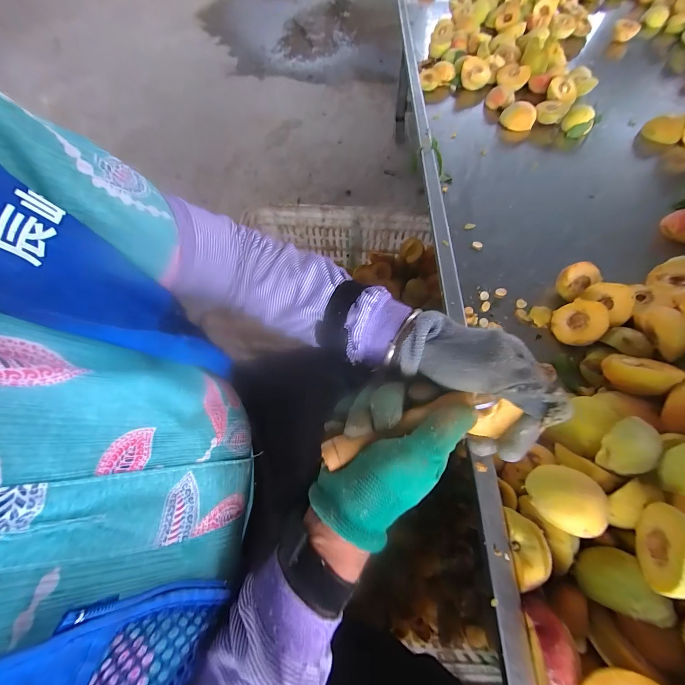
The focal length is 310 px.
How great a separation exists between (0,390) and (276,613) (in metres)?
0.19

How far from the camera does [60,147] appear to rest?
0.541ft

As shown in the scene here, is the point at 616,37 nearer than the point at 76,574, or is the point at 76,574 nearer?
the point at 76,574

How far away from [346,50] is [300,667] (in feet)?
8.50

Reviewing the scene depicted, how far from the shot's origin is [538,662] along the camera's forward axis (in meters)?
0.22

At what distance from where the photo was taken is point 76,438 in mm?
158

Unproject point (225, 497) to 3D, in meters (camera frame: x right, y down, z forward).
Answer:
(-0.087, 0.116, 0.230)

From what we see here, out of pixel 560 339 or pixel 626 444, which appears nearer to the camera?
pixel 626 444

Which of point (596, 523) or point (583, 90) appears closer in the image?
point (596, 523)

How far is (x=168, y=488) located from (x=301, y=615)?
11.3 cm

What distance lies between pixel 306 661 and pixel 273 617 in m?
0.03

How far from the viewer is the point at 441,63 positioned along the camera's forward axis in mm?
756

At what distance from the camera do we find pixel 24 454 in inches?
5.43

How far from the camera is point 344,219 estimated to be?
788 millimetres

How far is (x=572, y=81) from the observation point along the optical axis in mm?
672

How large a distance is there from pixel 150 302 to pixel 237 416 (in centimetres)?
11.4

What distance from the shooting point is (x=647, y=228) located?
0.50m

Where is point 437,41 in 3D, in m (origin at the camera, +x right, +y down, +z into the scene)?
(0.255, -0.806, 0.823)

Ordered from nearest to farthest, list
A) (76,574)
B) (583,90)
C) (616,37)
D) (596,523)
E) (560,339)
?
1. (76,574)
2. (596,523)
3. (560,339)
4. (583,90)
5. (616,37)

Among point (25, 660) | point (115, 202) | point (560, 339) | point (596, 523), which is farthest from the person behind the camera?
point (560, 339)

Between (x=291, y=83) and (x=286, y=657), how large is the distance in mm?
2208

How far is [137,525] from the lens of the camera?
0.570ft

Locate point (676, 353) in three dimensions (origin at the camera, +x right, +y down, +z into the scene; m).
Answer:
(0.368, 0.013, 0.339)
